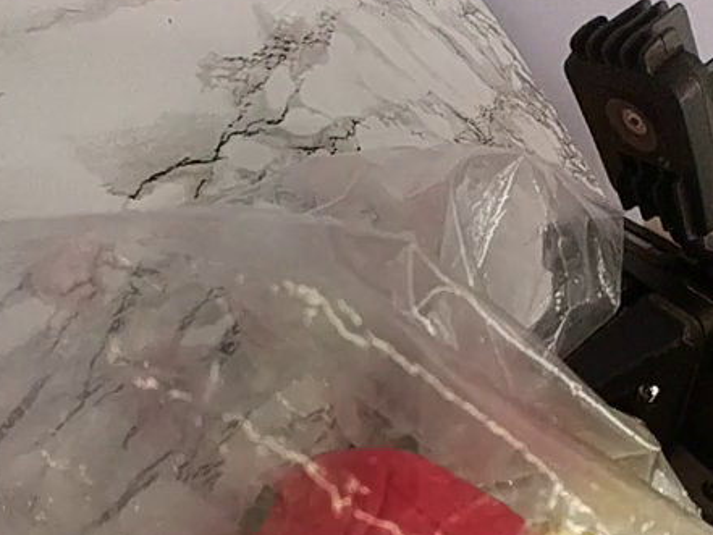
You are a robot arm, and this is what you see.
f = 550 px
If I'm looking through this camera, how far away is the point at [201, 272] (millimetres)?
Around 138 mm.
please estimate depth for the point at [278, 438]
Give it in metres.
Around 0.131 m.
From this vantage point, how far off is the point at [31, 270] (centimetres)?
Around 10.5 cm.
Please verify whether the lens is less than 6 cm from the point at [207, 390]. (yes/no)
No.
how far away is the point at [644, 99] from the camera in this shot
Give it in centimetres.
Around 10.0 cm.
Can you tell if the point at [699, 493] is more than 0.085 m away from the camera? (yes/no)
Yes.
